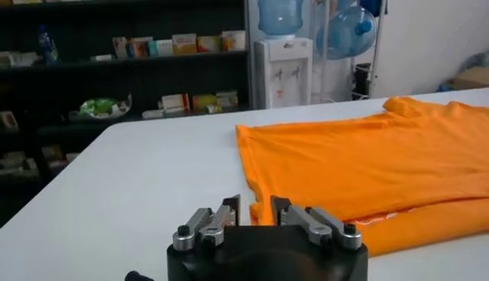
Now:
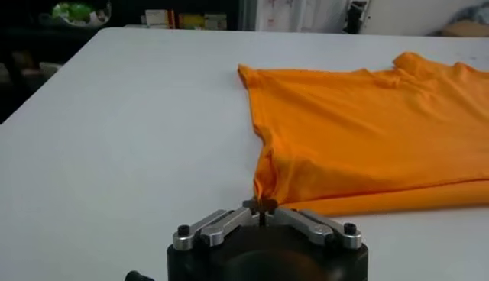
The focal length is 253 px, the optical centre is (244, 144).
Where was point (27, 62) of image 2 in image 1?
[57, 154]
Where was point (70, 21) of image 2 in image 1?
[95, 115]
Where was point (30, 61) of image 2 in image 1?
[60, 153]
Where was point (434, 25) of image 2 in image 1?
[444, 75]
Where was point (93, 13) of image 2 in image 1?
[115, 105]
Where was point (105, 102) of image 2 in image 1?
[92, 218]
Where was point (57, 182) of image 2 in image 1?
out of view
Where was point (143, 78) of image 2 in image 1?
[141, 179]
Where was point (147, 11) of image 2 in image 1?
[163, 98]
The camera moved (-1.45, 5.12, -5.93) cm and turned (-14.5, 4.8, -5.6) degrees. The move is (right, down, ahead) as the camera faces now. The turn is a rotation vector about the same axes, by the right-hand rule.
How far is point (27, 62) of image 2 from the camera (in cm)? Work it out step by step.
In image 1: (57, 154)
Lens distortion: small
Corrected for the turn = (57, 154) rotated by (14.5, -4.8, 5.6) degrees = (18, 66)
Shift in x = 18 - 27 = -9 px, too small to triangulate
Depth ≈ 169.3 cm
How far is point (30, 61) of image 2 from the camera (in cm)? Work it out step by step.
In image 1: (60, 153)
Lens distortion: small
Corrected for the turn = (60, 153) rotated by (14.5, -4.8, 5.6) degrees = (21, 65)
Shift in x = 21 - 30 = -9 px, too small to triangulate
Depth ≈ 169.6 cm
